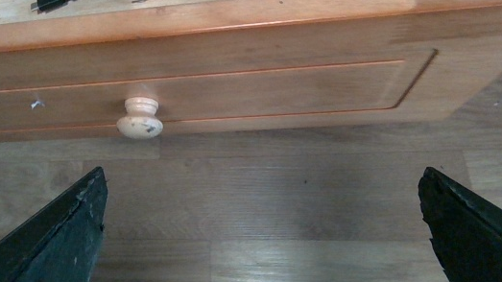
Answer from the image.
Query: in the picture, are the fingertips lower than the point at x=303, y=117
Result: yes
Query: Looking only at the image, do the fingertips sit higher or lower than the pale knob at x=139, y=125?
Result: lower
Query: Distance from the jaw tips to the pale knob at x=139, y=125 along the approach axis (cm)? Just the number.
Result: 9.1
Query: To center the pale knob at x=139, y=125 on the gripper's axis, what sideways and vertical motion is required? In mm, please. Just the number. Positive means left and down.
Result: 53, 48
